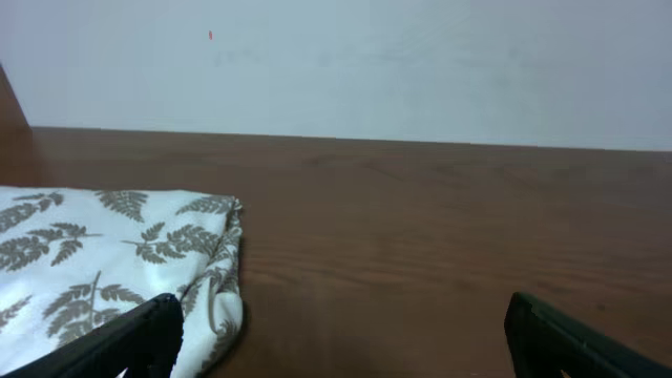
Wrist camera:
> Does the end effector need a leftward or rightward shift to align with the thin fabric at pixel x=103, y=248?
left
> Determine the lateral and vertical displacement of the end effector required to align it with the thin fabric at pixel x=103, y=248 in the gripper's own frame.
185mm to the left, 87mm down
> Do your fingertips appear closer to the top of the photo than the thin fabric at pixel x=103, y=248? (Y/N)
N
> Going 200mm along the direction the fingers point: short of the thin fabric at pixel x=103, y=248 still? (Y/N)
N
